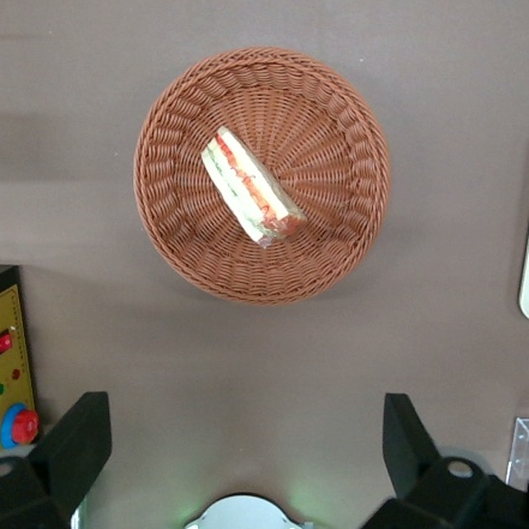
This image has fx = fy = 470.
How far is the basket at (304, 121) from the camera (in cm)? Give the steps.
Physical span ≈ 29.3 cm
Opposite edges: (261, 48), (261, 304)
Apparent span = 304 − 48 = 256 px
Depth = focal length × physical span / apparent span = 470 × 29.3 / 256 = 53.8 cm
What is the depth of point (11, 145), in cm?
58.2
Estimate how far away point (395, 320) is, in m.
0.64
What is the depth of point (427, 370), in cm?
65.5
